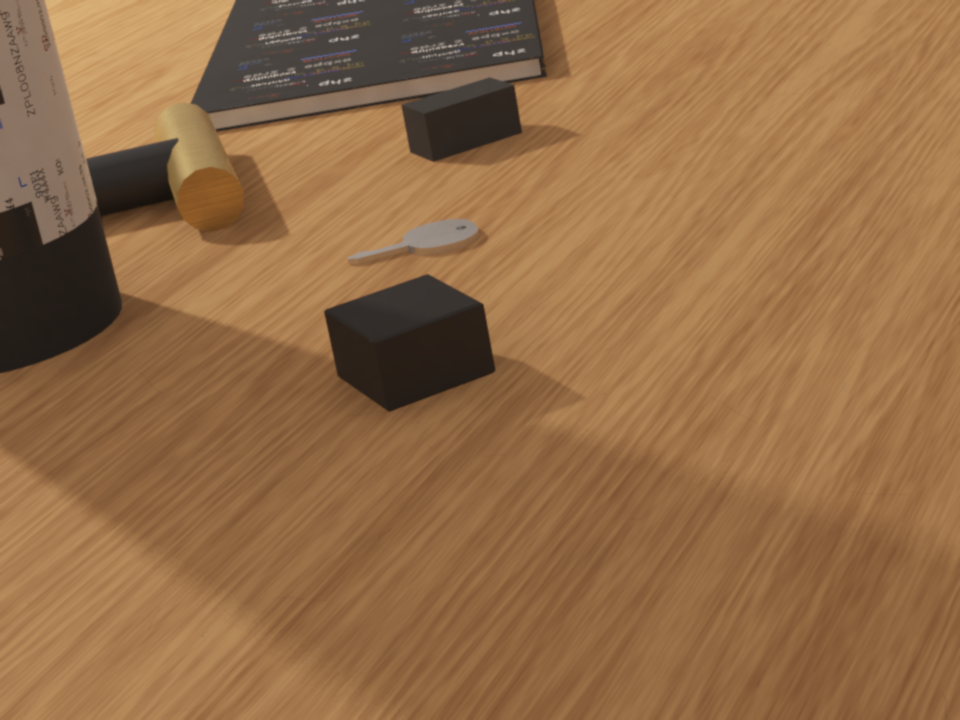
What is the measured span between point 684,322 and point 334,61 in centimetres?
39.3

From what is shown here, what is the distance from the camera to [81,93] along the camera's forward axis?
3.427ft

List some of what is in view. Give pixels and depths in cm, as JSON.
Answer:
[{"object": "key", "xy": [427, 240], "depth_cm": 73.3}]

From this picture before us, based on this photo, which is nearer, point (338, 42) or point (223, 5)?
point (338, 42)

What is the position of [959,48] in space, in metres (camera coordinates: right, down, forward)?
(0.207, -0.134, 0.855)

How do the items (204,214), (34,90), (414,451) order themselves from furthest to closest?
(204,214) > (34,90) > (414,451)

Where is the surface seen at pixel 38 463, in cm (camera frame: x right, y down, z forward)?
(-13.7, 3.2, 61.4)

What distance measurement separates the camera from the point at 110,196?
0.82 metres

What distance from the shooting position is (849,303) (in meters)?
0.62

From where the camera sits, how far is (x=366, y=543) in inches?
20.87

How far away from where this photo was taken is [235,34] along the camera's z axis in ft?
3.49

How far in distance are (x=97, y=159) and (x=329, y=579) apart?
36.2 cm

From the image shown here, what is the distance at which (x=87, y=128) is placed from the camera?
3.204 feet

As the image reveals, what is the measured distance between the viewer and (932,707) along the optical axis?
0.42 m

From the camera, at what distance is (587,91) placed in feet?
2.92

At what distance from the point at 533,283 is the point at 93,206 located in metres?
0.16

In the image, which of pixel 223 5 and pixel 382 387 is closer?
pixel 382 387

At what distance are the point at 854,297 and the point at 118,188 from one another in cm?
33.7
